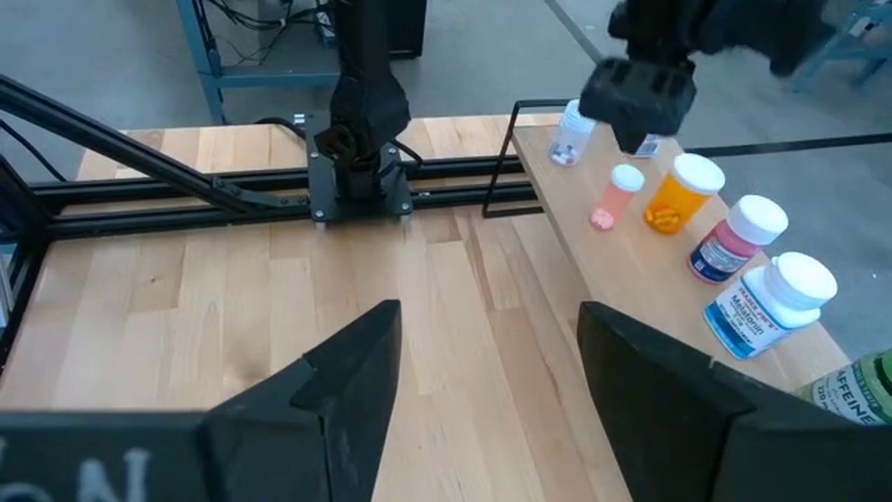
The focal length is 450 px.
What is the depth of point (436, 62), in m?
2.27
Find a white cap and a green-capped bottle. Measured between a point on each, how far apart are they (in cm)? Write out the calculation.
White cap: pixel (757, 221), depth ≈ 35.1 cm
Green-capped bottle: pixel (853, 392), depth ≈ 28.1 cm
Offset in the image plane ≈ 11.3 cm
Depth offset = 35.1 - 28.1 = 7.0 cm
Total distance = √(offset in the image plane² + depth offset²) = √(11.3² + 7.0²) = 13.3 cm
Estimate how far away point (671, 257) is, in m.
0.41
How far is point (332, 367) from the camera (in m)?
0.07
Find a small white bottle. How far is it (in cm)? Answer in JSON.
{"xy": [572, 151], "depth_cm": 46.5}
